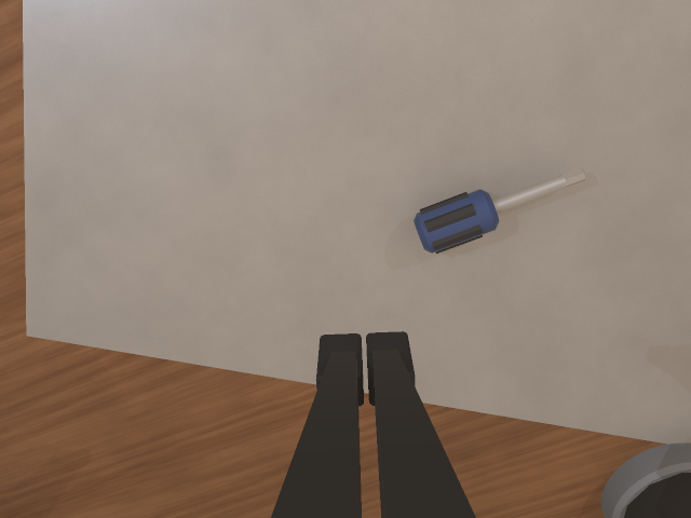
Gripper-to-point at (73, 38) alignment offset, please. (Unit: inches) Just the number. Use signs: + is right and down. -5.3, -2.2
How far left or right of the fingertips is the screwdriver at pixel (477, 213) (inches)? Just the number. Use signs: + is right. 2.4
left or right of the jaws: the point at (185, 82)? left
